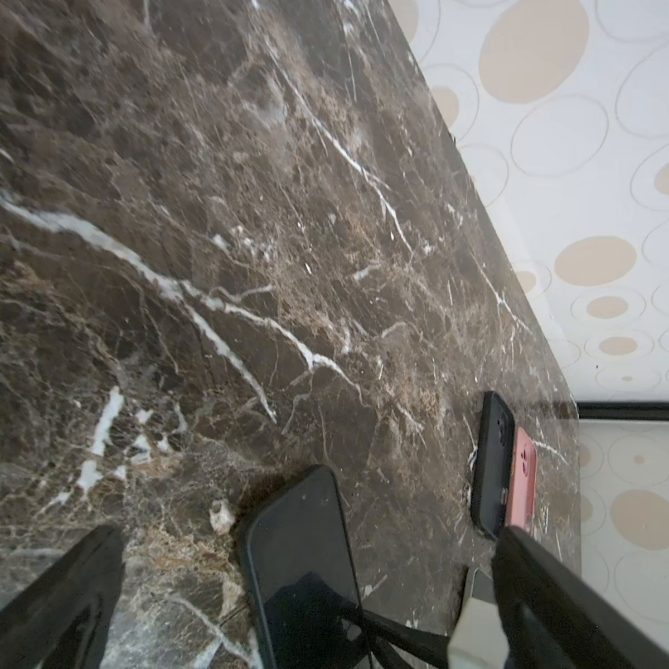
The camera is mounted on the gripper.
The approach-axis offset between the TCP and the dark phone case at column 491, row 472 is 0.259 metres.
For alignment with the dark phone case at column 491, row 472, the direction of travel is right.
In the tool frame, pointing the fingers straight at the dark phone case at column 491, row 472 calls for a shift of 0.220 metres right and 0.241 metres down.
